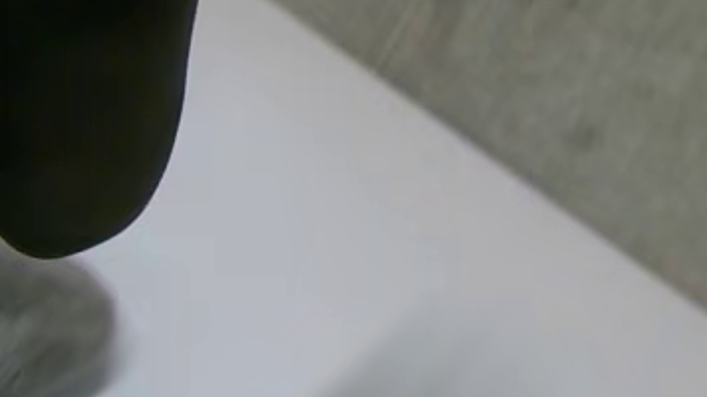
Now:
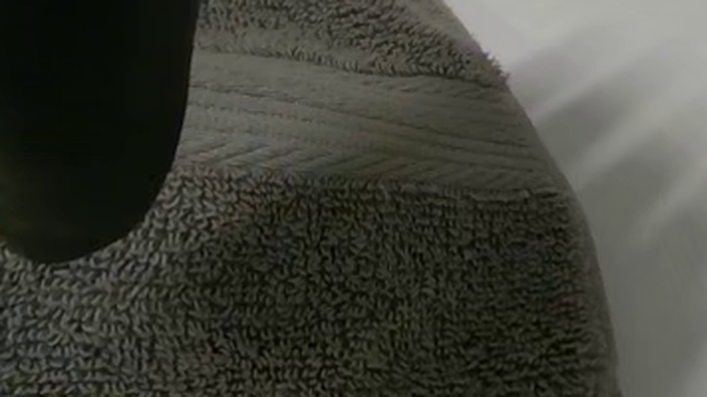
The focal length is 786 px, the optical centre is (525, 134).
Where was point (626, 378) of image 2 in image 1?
out of view
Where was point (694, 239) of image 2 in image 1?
out of view
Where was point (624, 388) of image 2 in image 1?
out of view
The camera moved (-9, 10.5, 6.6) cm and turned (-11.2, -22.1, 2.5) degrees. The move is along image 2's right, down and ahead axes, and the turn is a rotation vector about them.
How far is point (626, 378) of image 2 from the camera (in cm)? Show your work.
In image 1: out of view, so can't triangulate
Depth ≈ 17.5 cm
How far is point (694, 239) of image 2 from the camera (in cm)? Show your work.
In image 1: out of view, so can't triangulate
Depth ≈ 21.5 cm
